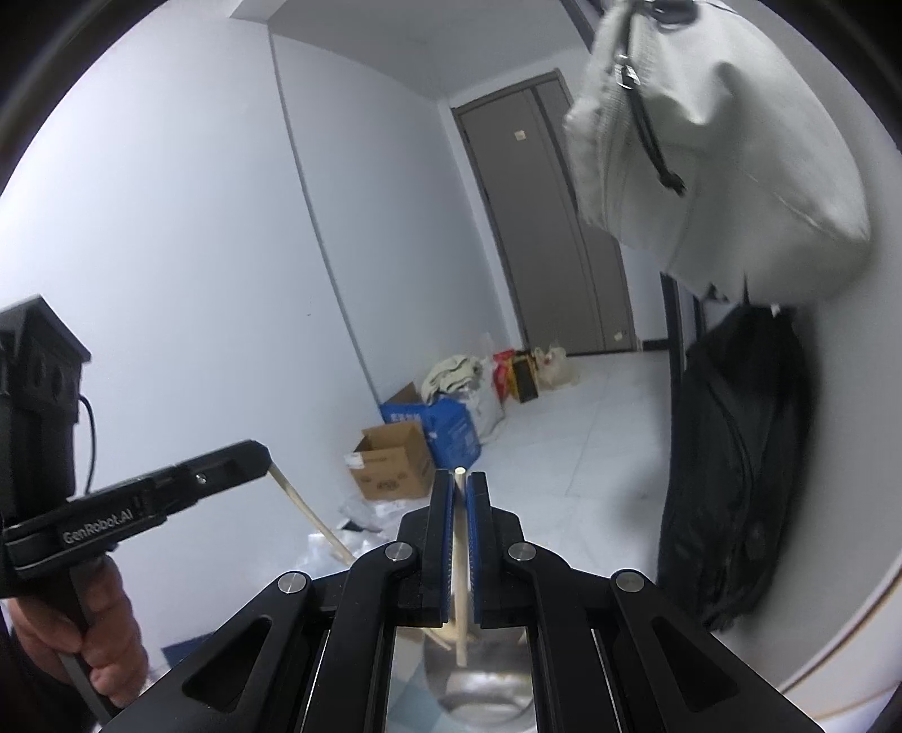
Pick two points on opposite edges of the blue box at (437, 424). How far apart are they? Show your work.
Actual size ~ 46.3 cm
Edge pixels: (399, 391), (476, 458)
Apparent size = sqrt((476 - 399)**2 + (458 - 391)**2) = 102 px
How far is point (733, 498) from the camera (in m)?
0.23
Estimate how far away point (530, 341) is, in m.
2.60
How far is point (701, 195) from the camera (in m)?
0.15
